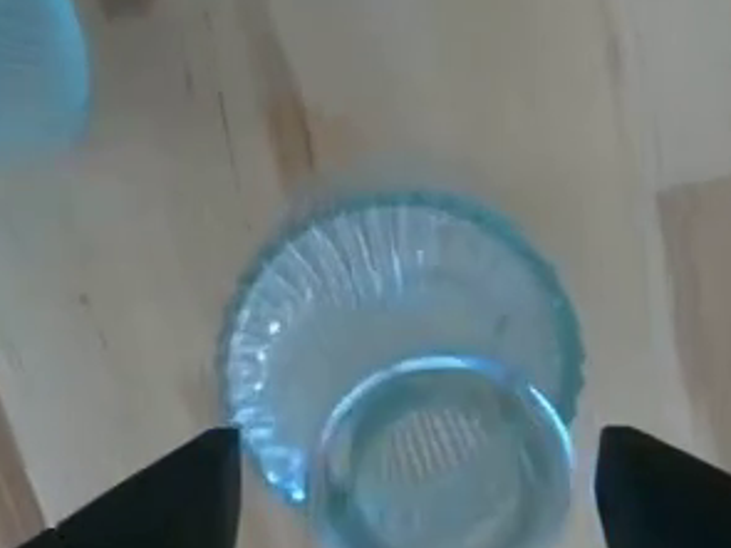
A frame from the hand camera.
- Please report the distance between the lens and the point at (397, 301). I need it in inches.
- 4.6 inches.
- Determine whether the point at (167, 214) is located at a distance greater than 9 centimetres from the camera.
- Yes.
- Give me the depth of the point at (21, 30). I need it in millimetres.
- Roughly 155 millimetres.
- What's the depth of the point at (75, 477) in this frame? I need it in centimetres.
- It's 21.3 centimetres away.
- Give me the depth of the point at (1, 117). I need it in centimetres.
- That's 15.1 centimetres.
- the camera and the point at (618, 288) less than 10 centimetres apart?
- No.
